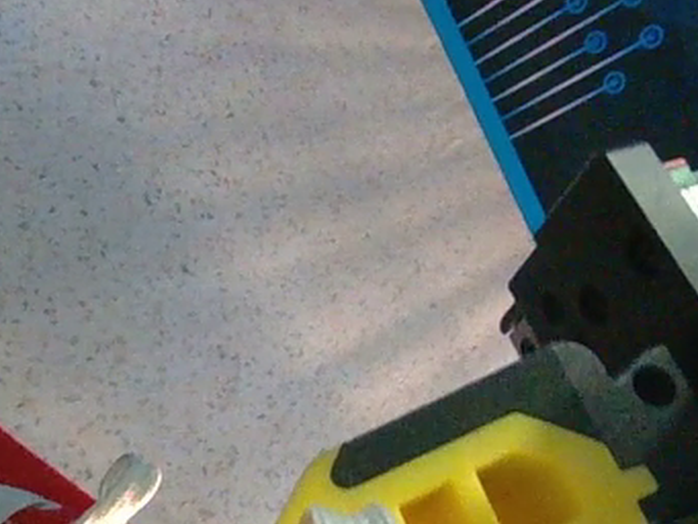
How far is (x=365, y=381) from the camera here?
1.294 feet

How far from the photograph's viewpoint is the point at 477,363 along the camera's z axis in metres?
0.496

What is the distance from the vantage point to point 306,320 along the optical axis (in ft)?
1.230

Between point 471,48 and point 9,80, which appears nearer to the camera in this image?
point 9,80

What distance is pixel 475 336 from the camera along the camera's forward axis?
50.7 centimetres

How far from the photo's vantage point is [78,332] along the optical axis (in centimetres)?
27.0

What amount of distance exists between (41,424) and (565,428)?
0.192 m

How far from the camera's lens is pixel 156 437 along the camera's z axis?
0.912 ft

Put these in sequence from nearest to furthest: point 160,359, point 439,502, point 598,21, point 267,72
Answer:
point 439,502 → point 160,359 → point 267,72 → point 598,21

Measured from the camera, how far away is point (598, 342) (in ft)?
0.424

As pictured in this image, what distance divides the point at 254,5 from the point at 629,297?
14.81 inches

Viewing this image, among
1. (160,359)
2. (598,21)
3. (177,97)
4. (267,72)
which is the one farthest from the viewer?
(598,21)

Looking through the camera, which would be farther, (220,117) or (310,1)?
(310,1)

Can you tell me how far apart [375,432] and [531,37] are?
66.2cm

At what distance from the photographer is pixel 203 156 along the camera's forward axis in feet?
1.192

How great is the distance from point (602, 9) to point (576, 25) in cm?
2.3

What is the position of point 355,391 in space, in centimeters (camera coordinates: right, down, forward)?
(0.3, 6.3, 38.4)

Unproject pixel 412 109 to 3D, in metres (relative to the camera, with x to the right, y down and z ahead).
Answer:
(0.043, -0.105, 0.569)

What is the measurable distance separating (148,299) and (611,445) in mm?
229

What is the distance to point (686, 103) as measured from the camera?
661 mm

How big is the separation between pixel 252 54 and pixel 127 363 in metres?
0.212

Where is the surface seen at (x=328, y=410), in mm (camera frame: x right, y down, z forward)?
(-10, 68, 362)
